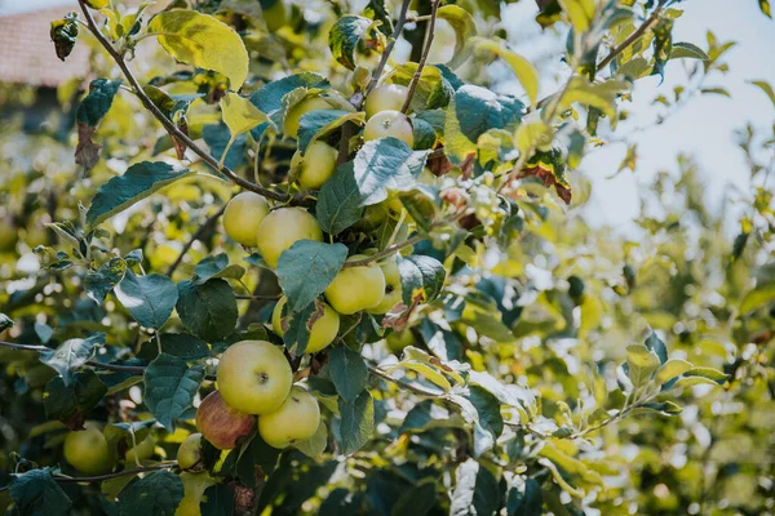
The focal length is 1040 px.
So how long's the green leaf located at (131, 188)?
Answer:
8.4 cm
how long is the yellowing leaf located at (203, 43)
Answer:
8.1 cm
